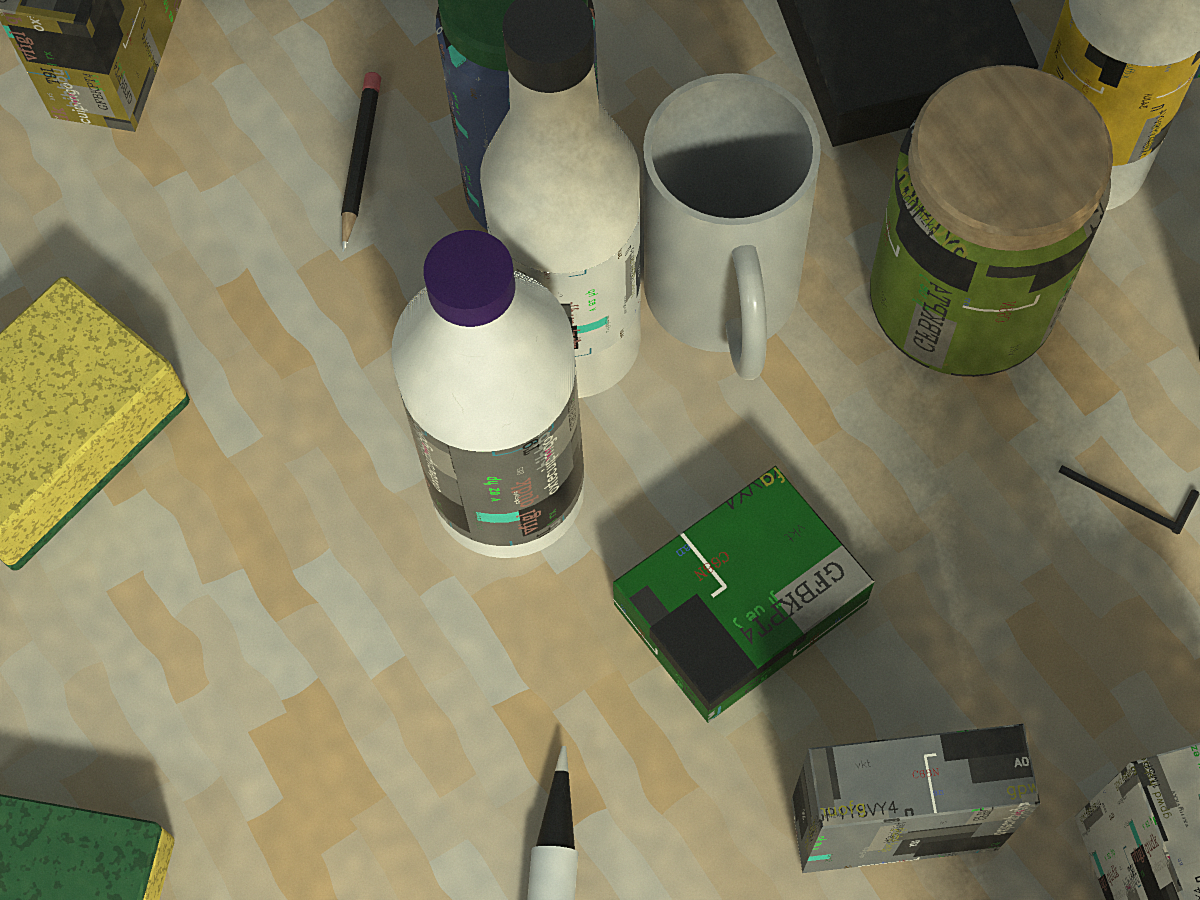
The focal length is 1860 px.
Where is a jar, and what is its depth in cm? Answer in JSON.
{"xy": [989, 219], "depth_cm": 70.3}
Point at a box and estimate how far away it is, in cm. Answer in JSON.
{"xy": [742, 593], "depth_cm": 74.7}
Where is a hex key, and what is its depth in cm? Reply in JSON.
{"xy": [1135, 506], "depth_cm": 78.6}
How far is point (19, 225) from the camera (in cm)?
85.6
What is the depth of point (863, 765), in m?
0.661
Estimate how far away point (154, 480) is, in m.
0.805
